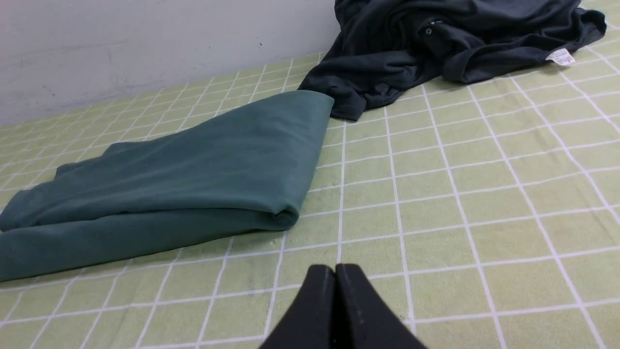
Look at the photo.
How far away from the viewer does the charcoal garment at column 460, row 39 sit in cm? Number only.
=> 51.9
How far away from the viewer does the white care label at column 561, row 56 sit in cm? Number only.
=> 49.6
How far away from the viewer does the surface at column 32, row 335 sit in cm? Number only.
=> 34.8
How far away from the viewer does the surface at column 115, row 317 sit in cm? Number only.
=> 34.1
